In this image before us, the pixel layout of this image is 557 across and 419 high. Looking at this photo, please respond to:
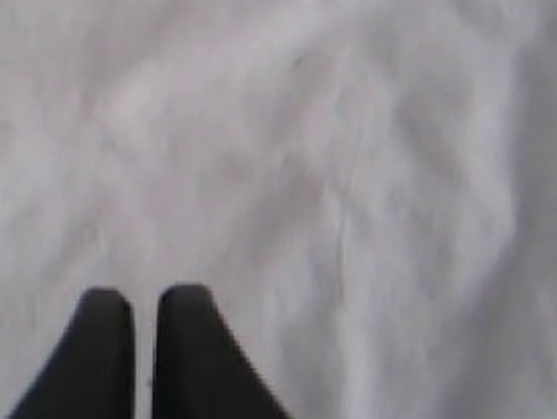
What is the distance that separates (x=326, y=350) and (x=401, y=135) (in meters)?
0.052

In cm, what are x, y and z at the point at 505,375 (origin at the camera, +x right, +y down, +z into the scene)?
(4.7, 3.4, 22.6)

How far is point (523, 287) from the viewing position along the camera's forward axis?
22.8 cm

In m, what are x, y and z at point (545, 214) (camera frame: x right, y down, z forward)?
(0.057, 0.000, 0.229)

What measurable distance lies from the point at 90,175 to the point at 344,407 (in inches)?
3.33

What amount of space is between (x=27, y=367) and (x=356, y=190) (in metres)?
0.093

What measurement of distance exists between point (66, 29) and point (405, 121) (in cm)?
9.5

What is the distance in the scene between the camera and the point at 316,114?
0.245m

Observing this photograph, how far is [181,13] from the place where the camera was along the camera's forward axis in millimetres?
258

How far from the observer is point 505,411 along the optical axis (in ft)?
0.736

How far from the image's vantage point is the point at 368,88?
24.3 cm

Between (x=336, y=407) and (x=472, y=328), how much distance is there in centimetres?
3.4

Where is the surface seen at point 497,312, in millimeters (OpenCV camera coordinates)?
(46, 21, 228)

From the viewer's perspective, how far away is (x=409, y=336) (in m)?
0.232

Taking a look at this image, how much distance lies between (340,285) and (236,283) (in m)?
0.025

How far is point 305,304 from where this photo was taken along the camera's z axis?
0.782 ft

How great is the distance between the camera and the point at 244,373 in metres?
0.098

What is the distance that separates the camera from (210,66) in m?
0.254
